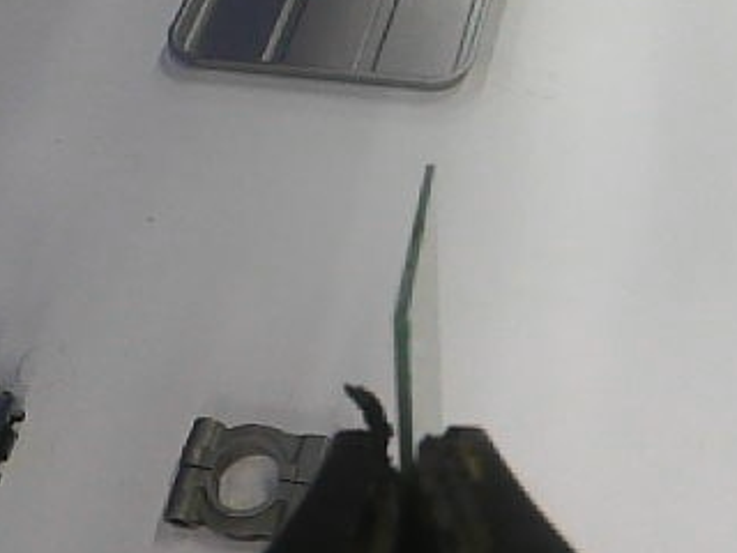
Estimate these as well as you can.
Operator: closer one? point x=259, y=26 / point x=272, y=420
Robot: Point x=272, y=420.
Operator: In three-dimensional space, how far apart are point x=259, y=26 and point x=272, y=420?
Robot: Around 20.4 cm.
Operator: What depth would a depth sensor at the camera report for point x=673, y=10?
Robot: Around 50.2 cm.
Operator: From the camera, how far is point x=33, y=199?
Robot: Around 49.8 cm.
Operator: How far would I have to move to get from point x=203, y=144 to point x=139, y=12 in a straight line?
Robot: Around 9.6 cm.
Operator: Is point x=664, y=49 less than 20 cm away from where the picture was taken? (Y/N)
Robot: N.
